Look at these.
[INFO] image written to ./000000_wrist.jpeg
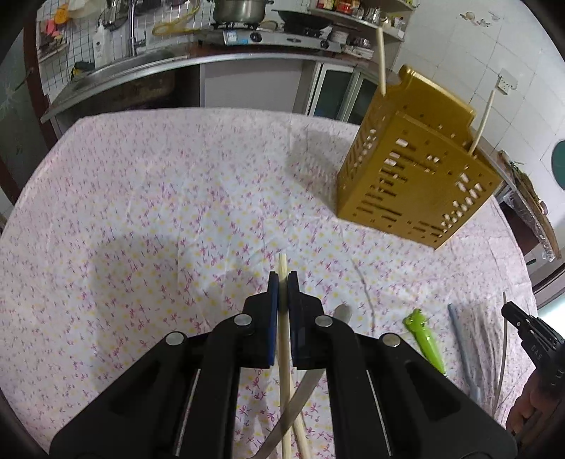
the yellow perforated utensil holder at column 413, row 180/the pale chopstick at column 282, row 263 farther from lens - The yellow perforated utensil holder.
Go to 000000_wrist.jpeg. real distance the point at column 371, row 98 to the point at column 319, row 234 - 125.6 cm.
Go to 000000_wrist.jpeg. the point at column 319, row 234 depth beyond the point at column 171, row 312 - 6.9 cm.
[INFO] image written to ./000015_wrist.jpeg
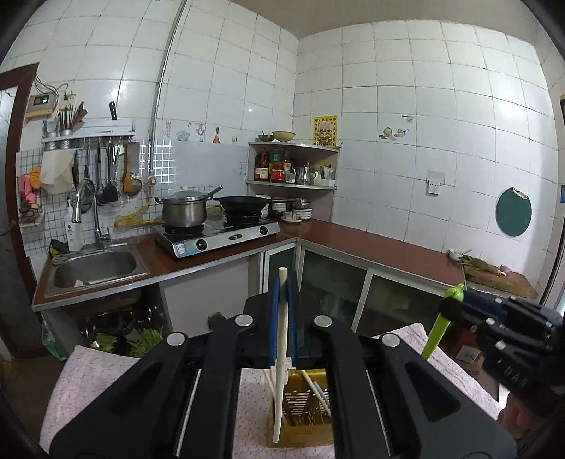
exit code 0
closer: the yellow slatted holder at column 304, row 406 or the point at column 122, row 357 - The yellow slatted holder at column 304, row 406.
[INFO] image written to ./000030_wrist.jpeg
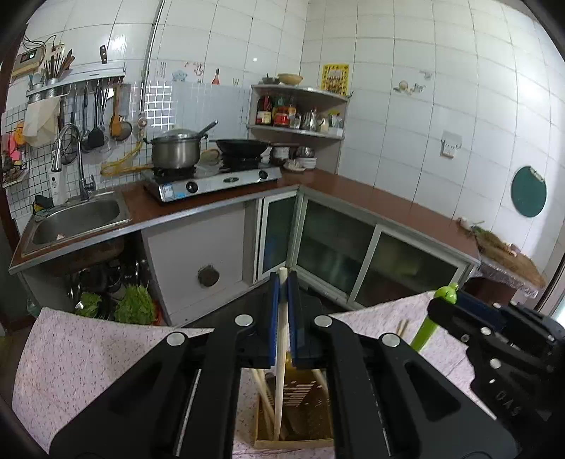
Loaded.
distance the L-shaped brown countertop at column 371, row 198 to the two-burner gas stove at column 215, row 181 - 91.3 cm.
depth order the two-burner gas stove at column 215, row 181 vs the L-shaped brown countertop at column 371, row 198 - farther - The L-shaped brown countertop.
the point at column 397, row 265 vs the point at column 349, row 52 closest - The point at column 397, row 265.
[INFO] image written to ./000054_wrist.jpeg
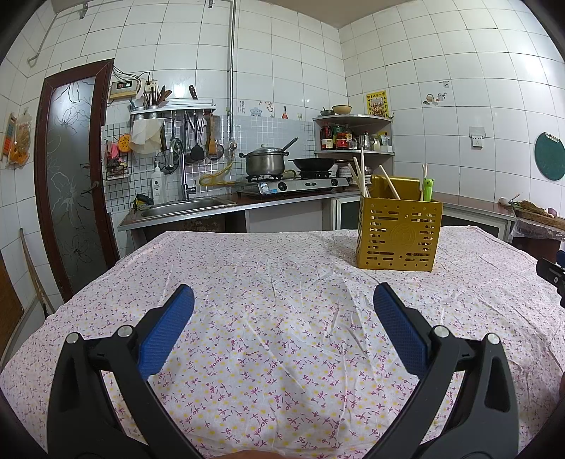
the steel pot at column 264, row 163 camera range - 125.9 cm.
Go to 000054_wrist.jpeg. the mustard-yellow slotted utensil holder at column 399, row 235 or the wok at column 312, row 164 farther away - The wok.
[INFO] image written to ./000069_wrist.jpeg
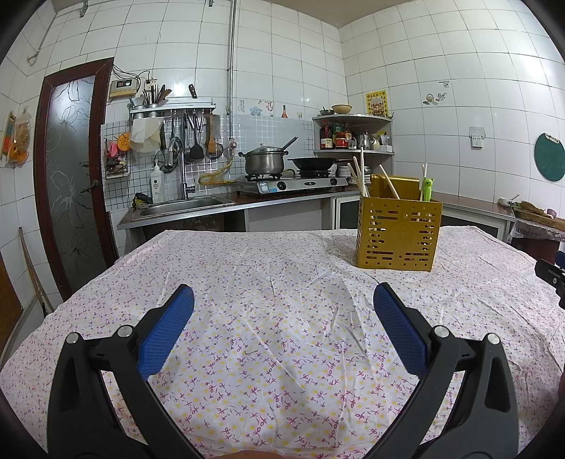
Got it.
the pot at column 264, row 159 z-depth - 125.3 cm.
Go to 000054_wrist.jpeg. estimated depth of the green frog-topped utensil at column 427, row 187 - 36.4 cm.
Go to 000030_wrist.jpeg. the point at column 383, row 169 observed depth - 146.2 cm.
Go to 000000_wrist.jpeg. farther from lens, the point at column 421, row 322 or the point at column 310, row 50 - The point at column 310, row 50.
